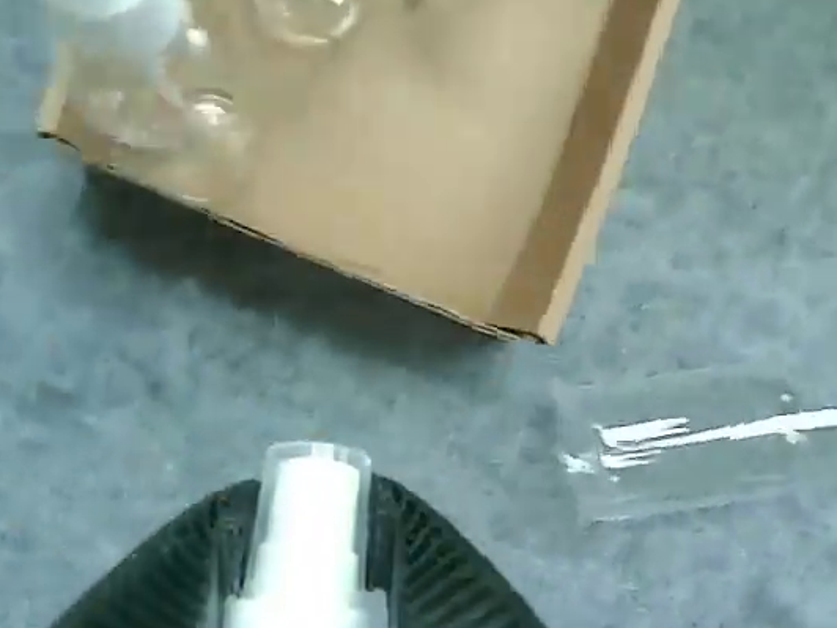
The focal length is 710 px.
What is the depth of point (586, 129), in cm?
22.3
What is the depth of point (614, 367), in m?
0.24
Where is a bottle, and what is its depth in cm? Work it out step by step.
Location: (296, 14)
Edge pixels: (260, 16), (357, 16)
Size in the image = 357 - 260 = 97 px
Real size ≈ 3.2 cm
Distance from the camera = focal length × real size / size in the image = 710 × 3.2 / 97 = 23.4 cm
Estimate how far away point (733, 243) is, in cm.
24.2
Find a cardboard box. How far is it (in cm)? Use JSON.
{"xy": [439, 153], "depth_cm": 23.6}
